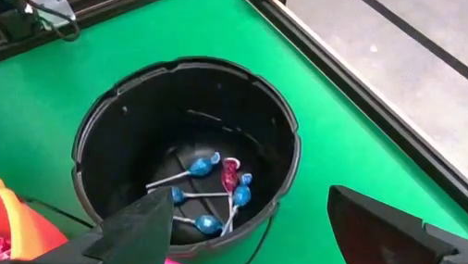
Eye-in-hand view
Prompt: How far should you strafe to line up with the black bucket at (185, 156)? No need to be exact.
Response: left by 0.06 meters

Prompt: Is the black bucket at (185, 156) beyond where the jaws end up after a 0.1 meters advance along their pointing direction? Return a boolean.
Response: true

